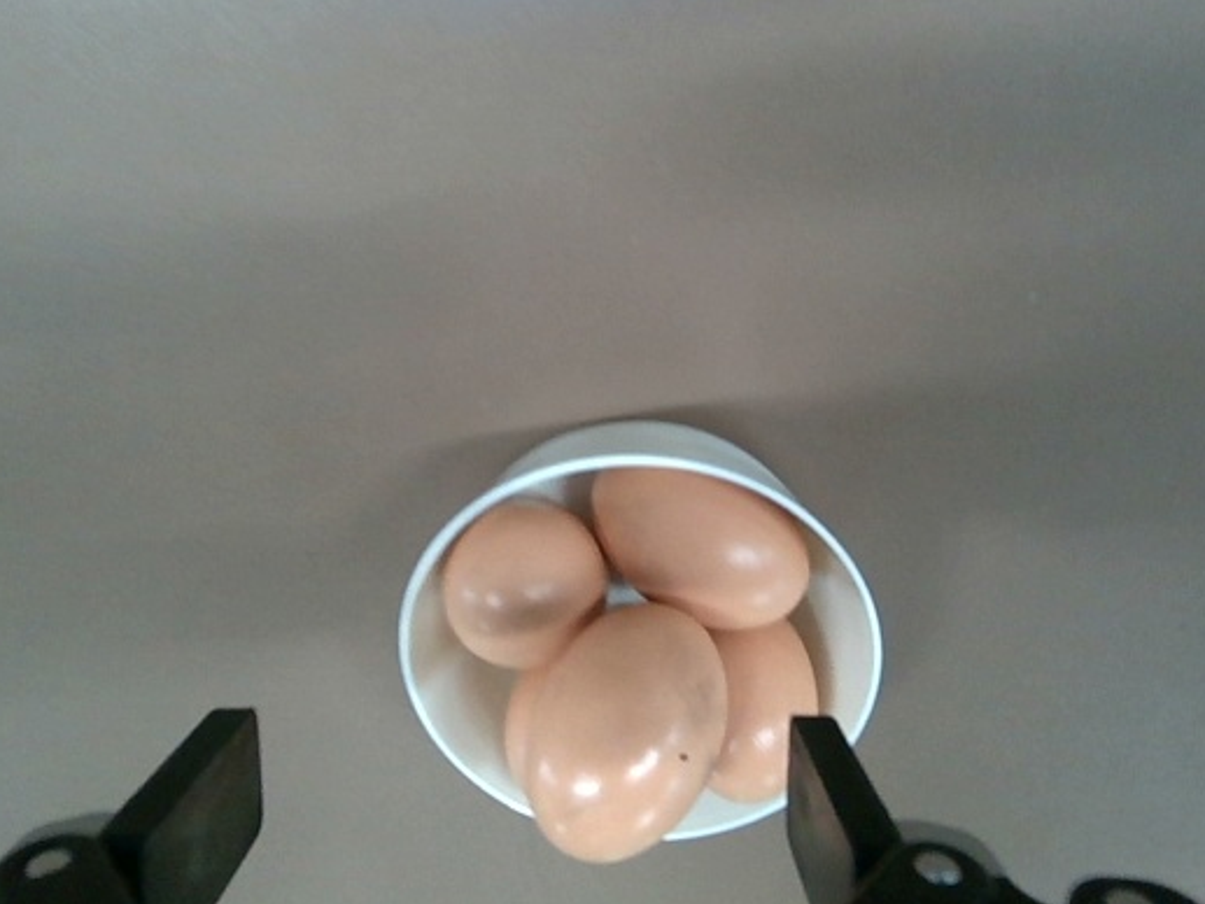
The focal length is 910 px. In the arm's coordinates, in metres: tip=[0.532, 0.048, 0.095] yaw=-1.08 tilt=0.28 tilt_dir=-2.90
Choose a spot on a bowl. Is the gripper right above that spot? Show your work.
Bowl: pixel (457, 693)
Where the gripper would land: (563, 542)
Offset right in the image ≈ -0.030 m
Offset up in the image ≈ -0.048 m
Image right, in the arm's axes = (cos(yaw), sin(yaw)) = (cos(-1.08), sin(-1.08)) = (0.471, -0.882)
Image up, in the arm's axes = (-sin(yaw), cos(yaw)) = (0.882, 0.471)
Move = offset right × image right + offset up × image up = -0.030 × (0.471, -0.882) + (-0.048) × (0.882, 0.471) = (-0.056, 0.004) m
Target = tip + move = (0.532, 0.048) + (-0.056, 0.004) = (0.476, 0.052) m
Distance to move = √((-0.056)² + 0.004²) = 0.056 m
Lined up (within 0.02 m)? 0.056 ≥ 0.02, so no
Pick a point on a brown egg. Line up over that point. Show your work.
Brown egg: pixel (707, 548)
Where the gripper would land: (563, 542)
Offset right in the image ≈ 0.035 m
Offset up in the image ≈ 0.003 m
Image right, in the arm's axes = (cos(yaw), sin(yaw)) = (cos(-1.08), sin(-1.08)) = (0.471, -0.882)
Image up, in the arm's axes = (-sin(yaw), cos(yaw)) = (0.882, 0.471)
Move = offset right × image right + offset up × image up = 0.035 × (0.471, -0.882) + 0.003 × (0.882, 0.471) = (0.019, -0.029) m
Target = tip + move = (0.532, 0.048) + (0.019, -0.029) = (0.551, 0.019) m
Distance to move = √(0.019² + (-0.029)²) = 0.035 m
Lined up before moving (within 0.02 m)? 0.035 ≥ 0.02, so no
